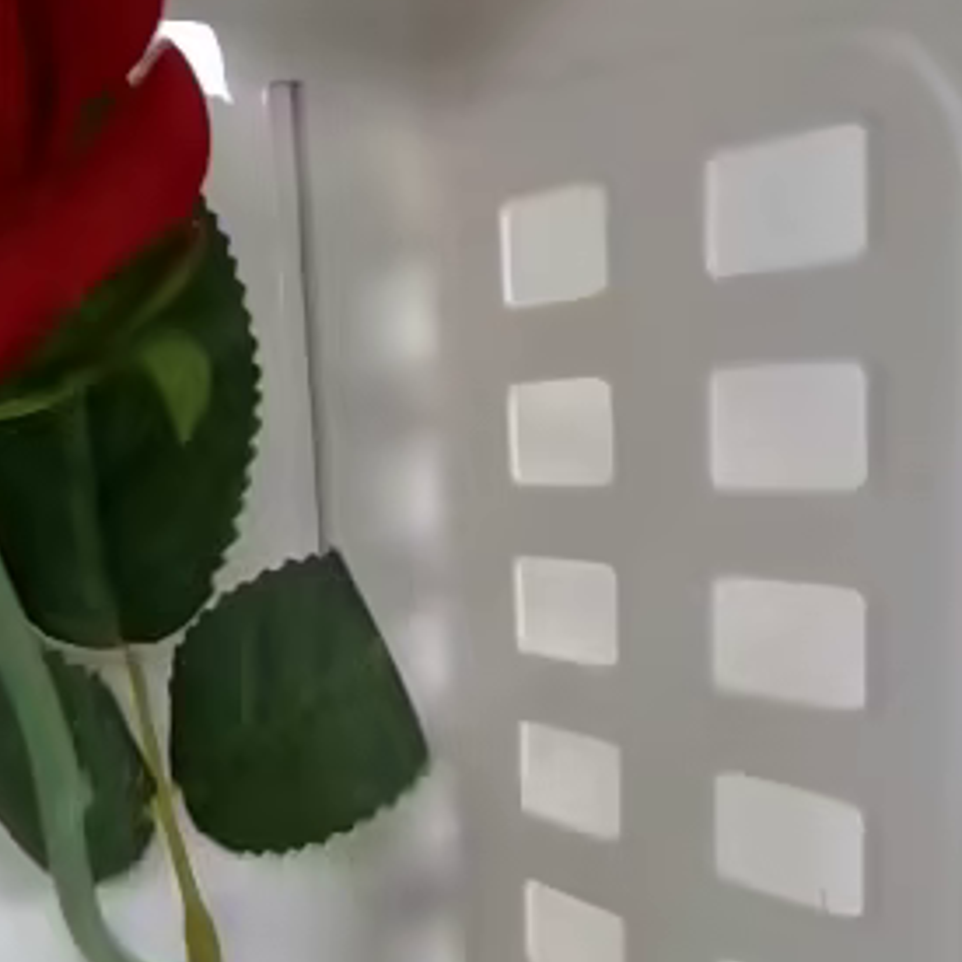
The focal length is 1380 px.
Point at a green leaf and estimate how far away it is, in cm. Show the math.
Location: (288, 708)
Edges: (173, 768), (389, 660)
Span in pixels = √((389 - 173)² + (768 - 660)²) = 241 px
Physical span ≈ 3.5 cm
Depth = focal length · physical span / span in pixels = 1380 · 3.5 / 241 = 20.0 cm
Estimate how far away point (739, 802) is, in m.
0.171
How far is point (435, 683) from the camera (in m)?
0.212
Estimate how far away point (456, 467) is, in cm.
20.2
